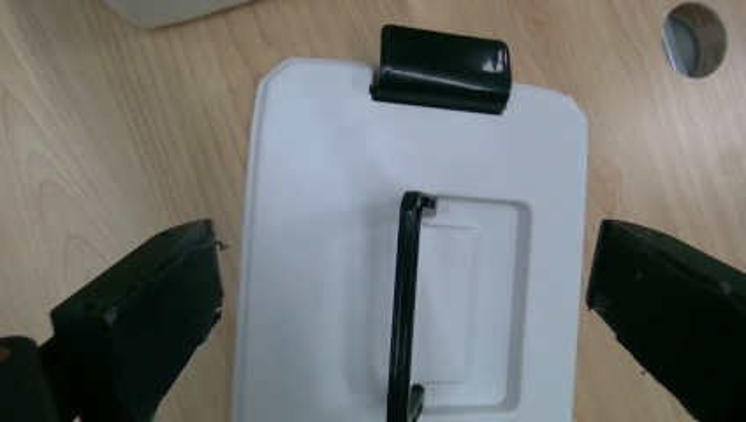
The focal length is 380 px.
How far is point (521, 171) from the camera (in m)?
0.200
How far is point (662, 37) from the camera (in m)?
0.246
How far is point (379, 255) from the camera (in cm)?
18.8
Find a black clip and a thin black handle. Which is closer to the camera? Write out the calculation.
Black clip: at (444, 71), depth ~ 18.4 cm
Thin black handle: at (405, 403), depth ~ 15.1 cm
Depths: 15.1 < 18.4
Closer to the camera: thin black handle
